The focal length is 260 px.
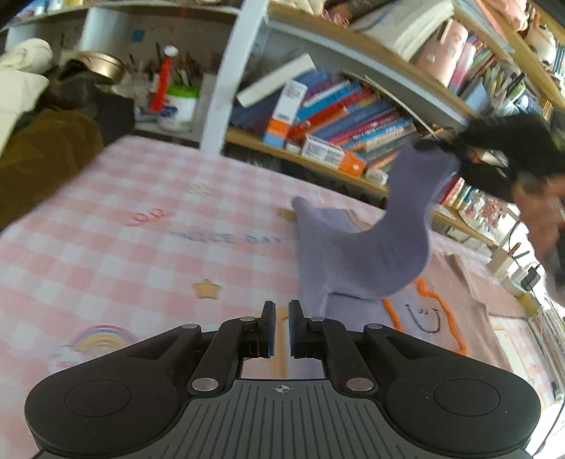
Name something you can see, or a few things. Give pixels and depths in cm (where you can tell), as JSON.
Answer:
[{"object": "pink checked sheet", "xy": [124, 230], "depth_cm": 25.7}, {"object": "lavender garment", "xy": [353, 254]}, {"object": "mauve T-shirt", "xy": [459, 282], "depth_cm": 42.5}, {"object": "bookshelf", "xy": [335, 117], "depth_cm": 53.1}]

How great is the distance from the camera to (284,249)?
333mm

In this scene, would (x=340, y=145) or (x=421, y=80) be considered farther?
(x=340, y=145)

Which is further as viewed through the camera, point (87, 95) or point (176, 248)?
point (87, 95)

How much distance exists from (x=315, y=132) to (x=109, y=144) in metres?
0.433

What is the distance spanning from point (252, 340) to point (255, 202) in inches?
12.71

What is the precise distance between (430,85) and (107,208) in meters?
0.628

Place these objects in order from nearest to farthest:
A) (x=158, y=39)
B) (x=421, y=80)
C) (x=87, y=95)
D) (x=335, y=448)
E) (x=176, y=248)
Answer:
(x=335, y=448) < (x=176, y=248) < (x=87, y=95) < (x=421, y=80) < (x=158, y=39)

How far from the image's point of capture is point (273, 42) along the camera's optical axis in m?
0.573

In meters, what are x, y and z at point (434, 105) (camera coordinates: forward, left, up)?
(0.536, -0.394, 0.361)

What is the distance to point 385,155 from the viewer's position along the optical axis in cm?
59.4

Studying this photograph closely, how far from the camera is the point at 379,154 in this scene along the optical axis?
23.47 inches

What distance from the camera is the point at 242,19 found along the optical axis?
0.333 m

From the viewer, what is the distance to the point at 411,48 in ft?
1.149

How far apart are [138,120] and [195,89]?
15.1 cm

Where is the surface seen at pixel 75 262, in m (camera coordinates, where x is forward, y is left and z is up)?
(0.199, 0.204, -0.018)

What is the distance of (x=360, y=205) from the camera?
0.539 meters

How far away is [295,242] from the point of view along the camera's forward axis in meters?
0.355
